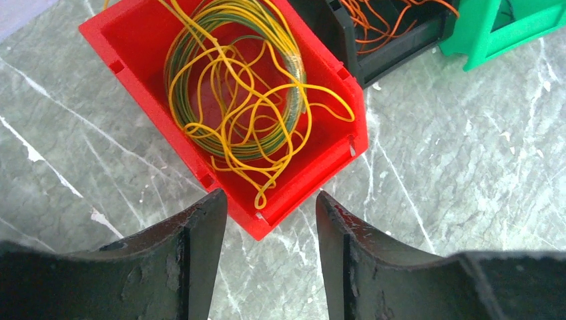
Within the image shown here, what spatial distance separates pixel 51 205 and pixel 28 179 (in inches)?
1.13

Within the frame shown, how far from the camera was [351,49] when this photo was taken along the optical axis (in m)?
0.211

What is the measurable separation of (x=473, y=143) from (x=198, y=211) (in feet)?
0.949

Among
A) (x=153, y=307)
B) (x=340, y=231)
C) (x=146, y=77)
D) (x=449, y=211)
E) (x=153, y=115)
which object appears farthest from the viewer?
(x=449, y=211)

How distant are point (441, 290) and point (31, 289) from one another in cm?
5.0

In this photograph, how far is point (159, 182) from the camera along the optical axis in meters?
0.245

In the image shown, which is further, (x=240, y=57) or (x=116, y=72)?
(x=240, y=57)

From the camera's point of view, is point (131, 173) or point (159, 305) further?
point (131, 173)

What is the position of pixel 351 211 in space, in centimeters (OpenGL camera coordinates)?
(6.3, -4.6, -26.4)

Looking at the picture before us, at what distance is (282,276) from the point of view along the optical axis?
25.0 centimetres

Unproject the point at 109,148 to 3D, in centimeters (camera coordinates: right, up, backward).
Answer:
(-14.6, 1.1, -24.3)

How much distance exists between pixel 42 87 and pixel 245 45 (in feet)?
0.576

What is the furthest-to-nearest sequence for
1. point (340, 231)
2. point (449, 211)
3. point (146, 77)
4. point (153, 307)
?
1. point (449, 211)
2. point (146, 77)
3. point (340, 231)
4. point (153, 307)

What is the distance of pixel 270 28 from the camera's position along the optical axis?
0.197 meters

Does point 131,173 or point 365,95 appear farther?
point 365,95

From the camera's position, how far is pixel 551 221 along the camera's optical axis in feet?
0.949

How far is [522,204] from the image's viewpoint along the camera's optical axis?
0.287m

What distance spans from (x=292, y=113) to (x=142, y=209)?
0.149 meters

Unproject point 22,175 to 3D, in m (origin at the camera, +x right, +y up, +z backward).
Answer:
(-0.211, -0.011, -0.232)

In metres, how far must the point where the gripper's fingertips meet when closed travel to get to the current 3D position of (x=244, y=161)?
0.091

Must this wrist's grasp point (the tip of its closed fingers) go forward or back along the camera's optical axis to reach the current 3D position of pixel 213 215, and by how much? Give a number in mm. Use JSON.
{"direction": "back", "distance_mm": 37}

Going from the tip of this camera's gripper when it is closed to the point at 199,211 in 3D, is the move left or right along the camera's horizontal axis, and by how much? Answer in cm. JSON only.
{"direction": "left", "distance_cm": 2.5}

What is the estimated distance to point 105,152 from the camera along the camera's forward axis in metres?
0.242

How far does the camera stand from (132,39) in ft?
0.636

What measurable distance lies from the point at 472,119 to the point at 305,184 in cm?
19.9

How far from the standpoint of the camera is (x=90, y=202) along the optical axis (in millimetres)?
236

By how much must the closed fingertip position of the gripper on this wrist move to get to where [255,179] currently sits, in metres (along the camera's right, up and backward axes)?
(-0.015, 0.003, -0.085)
